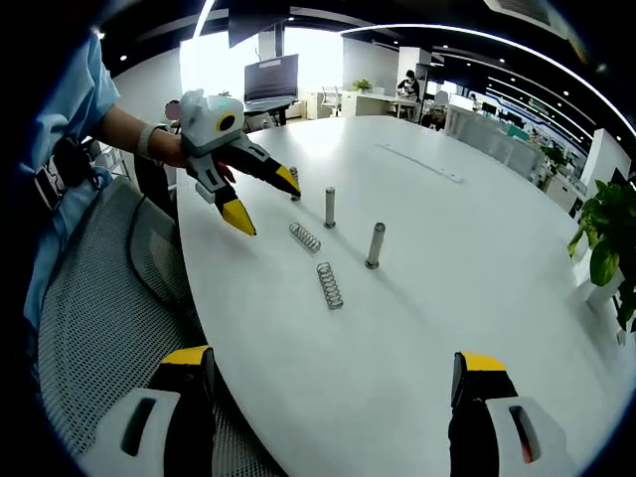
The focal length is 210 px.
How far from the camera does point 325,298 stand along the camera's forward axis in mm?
215

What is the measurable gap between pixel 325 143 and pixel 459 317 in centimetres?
57.0

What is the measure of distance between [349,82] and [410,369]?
5257 millimetres

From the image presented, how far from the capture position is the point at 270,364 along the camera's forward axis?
0.165m

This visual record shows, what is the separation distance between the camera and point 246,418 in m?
0.126

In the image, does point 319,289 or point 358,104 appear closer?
point 319,289

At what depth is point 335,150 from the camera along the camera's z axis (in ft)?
1.720

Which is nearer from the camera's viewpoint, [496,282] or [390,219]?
[496,282]

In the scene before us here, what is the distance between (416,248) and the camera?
0.268m

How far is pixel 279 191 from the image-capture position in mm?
365

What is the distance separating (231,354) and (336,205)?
0.262m

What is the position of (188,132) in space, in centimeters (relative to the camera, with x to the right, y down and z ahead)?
(-16.2, -13.9, 17.3)

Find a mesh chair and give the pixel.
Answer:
[109, 298]

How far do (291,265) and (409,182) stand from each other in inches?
12.44

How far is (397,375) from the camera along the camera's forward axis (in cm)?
15.8

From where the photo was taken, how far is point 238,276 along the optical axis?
231 millimetres

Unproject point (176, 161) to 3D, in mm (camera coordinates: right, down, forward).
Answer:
(-207, -125, 211)

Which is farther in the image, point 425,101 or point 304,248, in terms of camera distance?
point 425,101
